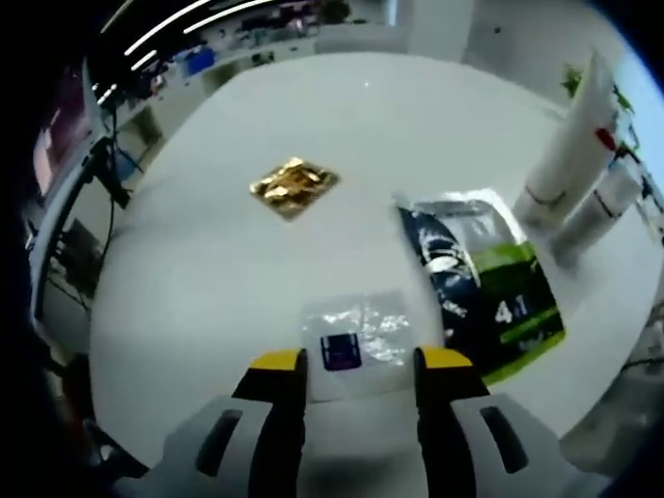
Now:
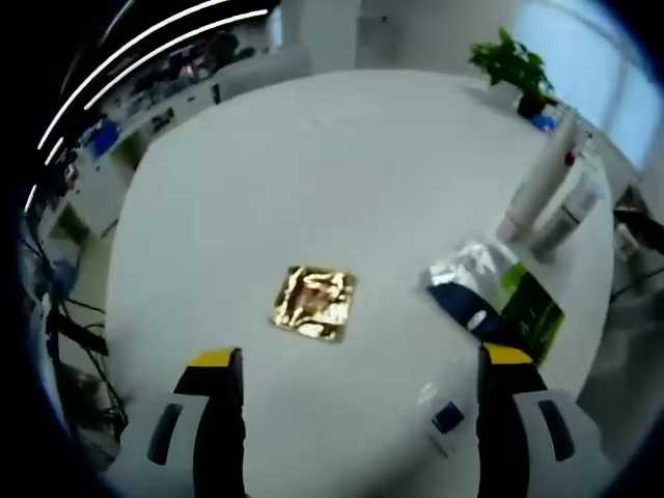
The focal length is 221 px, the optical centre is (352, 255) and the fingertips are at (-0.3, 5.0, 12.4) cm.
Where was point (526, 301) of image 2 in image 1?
[519, 283]
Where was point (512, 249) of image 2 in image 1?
[523, 227]
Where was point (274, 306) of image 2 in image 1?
[259, 178]
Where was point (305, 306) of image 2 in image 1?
[281, 181]
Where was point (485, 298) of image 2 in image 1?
[464, 249]
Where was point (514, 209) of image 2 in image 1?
[532, 177]
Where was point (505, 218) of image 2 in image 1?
[523, 190]
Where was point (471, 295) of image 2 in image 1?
[448, 237]
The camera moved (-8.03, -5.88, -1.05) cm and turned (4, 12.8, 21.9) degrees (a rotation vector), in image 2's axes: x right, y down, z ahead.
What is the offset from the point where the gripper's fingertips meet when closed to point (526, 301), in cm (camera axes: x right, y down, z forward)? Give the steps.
In image 1: (519, 283)
Lens distortion: too large to triangulate
Depth by eye: about 17.1 cm
Right of the camera: about 17.8 cm
Down from the camera: about 4.7 cm
Offset = (right, down, depth) - fingertips = (17.8, 4.7, 17.1) - (-0.3, 5.0, 12.4) = (18.1, -0.3, 4.7) cm
Between the fingers? no
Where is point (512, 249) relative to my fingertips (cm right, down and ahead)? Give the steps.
In image 1: (523, 227)
Lens distortion: too large to triangulate
Depth by eye: about 21.3 cm
Right of the camera: about 18.9 cm
Down from the camera: about -0.7 cm
Offset = (right, down, depth) - fingertips = (18.9, -0.7, 21.3) - (-0.3, 5.0, 12.4) = (19.2, -5.7, 8.9) cm
Between the fingers? no
